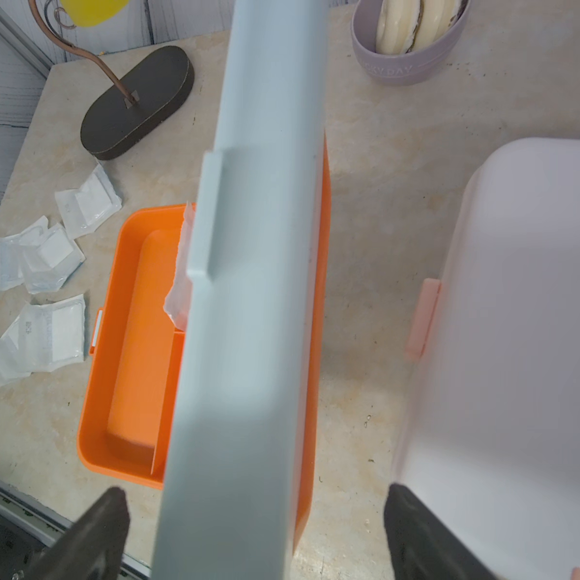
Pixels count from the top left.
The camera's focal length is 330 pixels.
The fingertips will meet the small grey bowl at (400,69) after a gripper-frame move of 146 mm to the right, 142 mm up and 346 mm forward.
